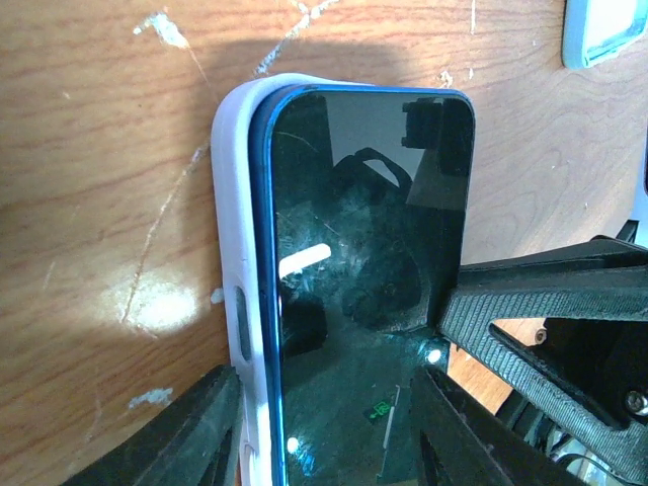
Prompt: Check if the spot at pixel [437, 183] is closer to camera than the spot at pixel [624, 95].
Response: Yes

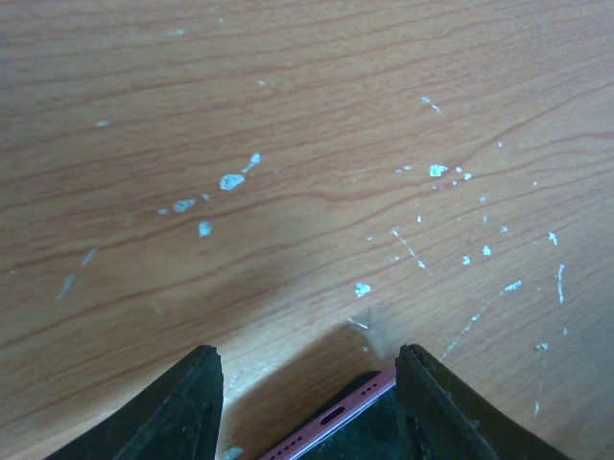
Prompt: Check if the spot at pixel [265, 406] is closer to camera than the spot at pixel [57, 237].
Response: No

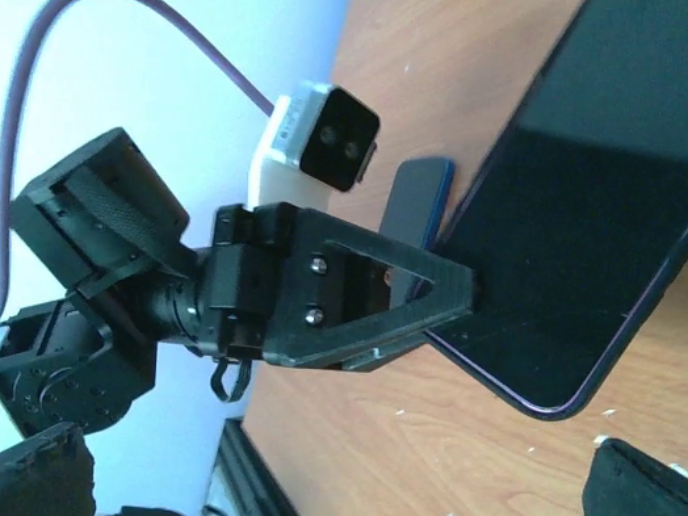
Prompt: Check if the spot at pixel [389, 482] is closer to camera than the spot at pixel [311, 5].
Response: Yes

